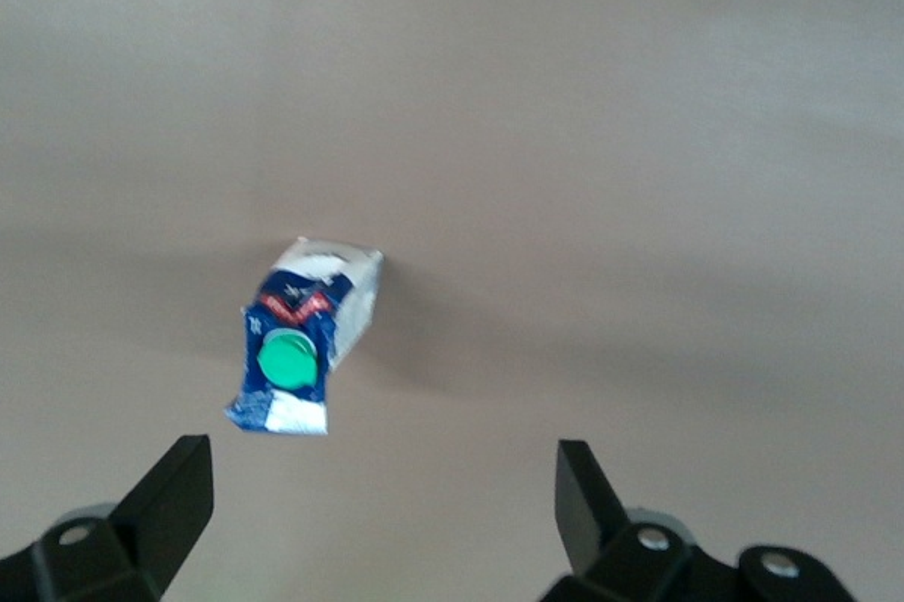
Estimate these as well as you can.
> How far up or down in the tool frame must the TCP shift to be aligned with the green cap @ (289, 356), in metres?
0.029m down
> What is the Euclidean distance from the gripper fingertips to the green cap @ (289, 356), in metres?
0.194m
